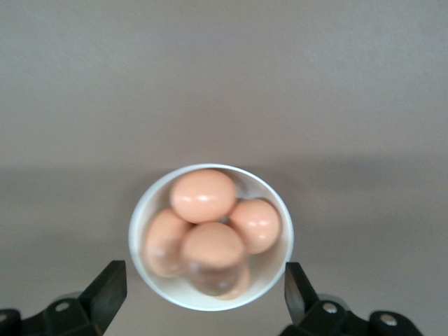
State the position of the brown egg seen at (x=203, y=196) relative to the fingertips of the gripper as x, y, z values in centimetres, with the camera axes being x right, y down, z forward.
-0.5, -4.0, 2.8
